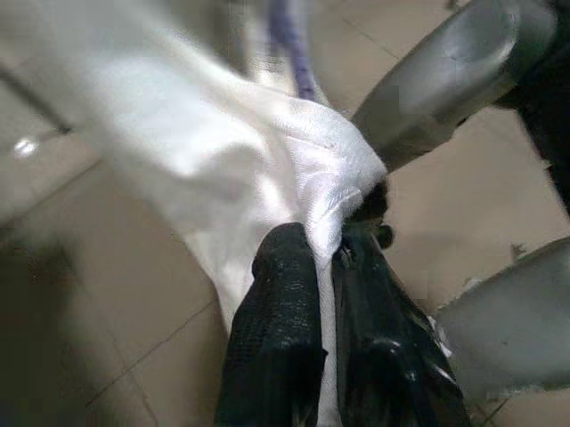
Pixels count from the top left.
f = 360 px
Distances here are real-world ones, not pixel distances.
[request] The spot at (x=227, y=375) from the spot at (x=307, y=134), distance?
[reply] That's roughly 6.0 centimetres.
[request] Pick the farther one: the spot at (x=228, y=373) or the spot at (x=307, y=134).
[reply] The spot at (x=307, y=134), it's more distant.
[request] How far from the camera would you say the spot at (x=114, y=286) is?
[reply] About 90.4 centimetres.
